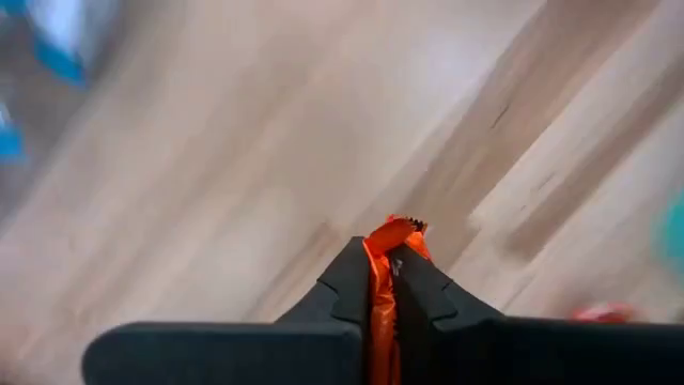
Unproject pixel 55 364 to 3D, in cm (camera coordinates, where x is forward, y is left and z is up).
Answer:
(17.5, 14.7, -8.6)

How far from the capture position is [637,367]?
0.119ft

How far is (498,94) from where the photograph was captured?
0.171 metres

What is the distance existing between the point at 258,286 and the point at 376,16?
5.64 inches

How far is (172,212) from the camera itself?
0.168 metres

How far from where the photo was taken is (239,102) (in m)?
0.162

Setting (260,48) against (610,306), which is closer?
(260,48)

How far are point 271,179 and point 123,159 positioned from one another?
7.0 centimetres

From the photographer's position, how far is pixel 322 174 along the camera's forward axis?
0.559 feet

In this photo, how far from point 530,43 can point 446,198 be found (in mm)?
86

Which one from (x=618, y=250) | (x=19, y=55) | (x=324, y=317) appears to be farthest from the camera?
(x=618, y=250)

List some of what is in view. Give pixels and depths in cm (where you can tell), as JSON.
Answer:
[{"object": "red-orange candy", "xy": [389, 248], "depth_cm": 9.4}, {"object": "wrapper", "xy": [398, 227]}]

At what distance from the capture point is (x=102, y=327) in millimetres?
174

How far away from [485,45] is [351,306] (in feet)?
0.505

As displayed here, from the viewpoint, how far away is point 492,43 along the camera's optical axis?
0.547 ft

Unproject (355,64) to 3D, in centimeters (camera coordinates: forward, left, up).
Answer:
(16.4, -0.5, 6.2)

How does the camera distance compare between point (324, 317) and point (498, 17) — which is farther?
point (498, 17)

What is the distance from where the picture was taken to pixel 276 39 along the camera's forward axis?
0.523 feet
